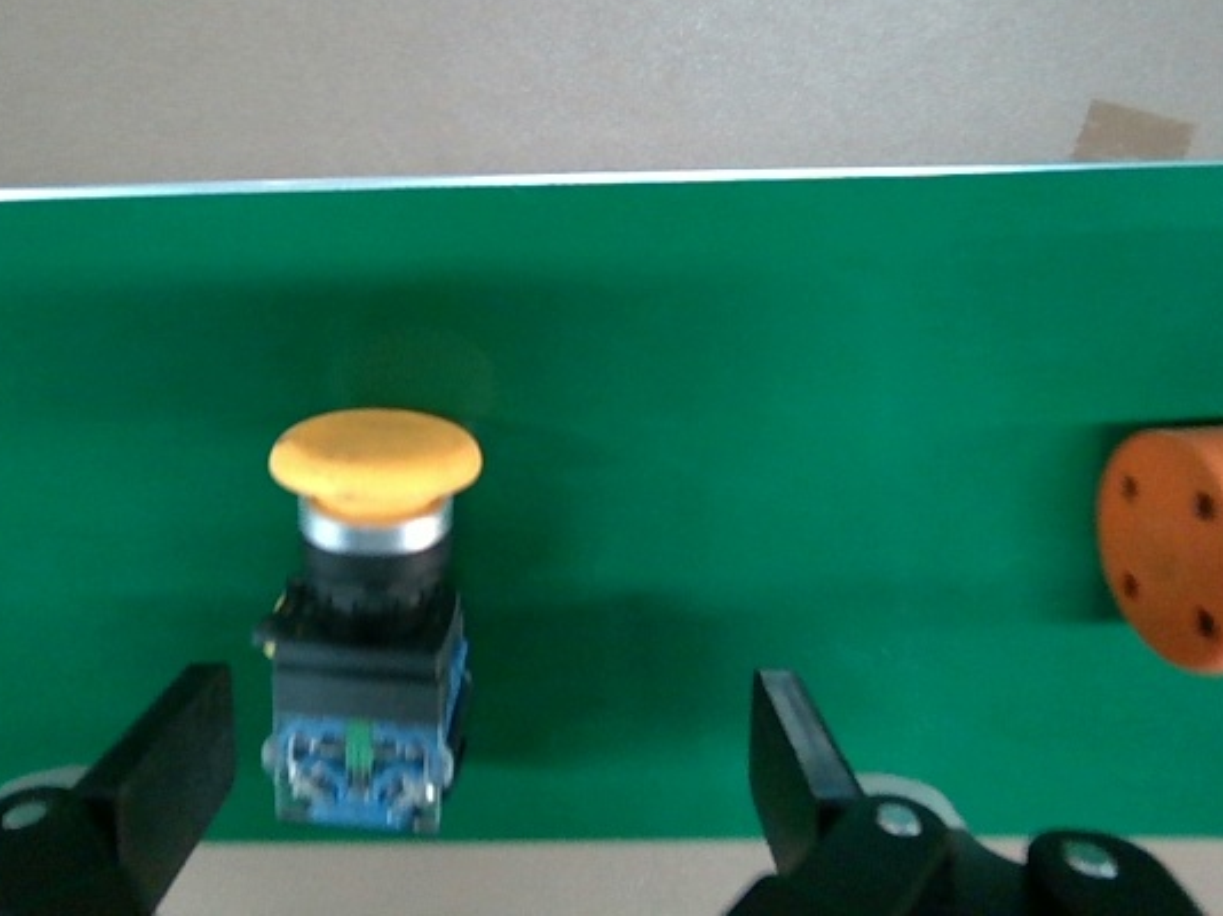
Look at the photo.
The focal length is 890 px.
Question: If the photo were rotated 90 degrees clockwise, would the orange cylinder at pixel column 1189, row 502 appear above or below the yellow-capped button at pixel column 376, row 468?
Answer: Below

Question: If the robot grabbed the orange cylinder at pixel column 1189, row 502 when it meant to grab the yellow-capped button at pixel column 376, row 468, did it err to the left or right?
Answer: Right

